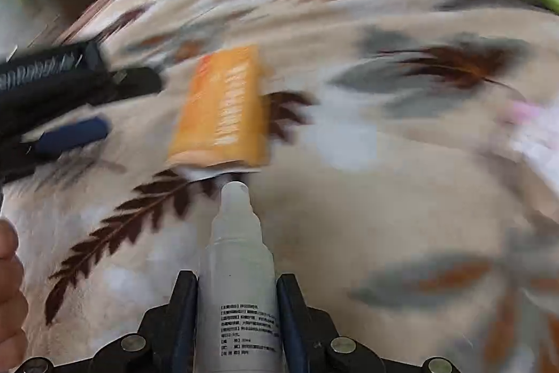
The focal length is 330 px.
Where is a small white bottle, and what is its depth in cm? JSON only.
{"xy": [238, 372], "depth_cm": 8.6}
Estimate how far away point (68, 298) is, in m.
0.183
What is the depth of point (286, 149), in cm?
19.7
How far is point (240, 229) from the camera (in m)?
0.122
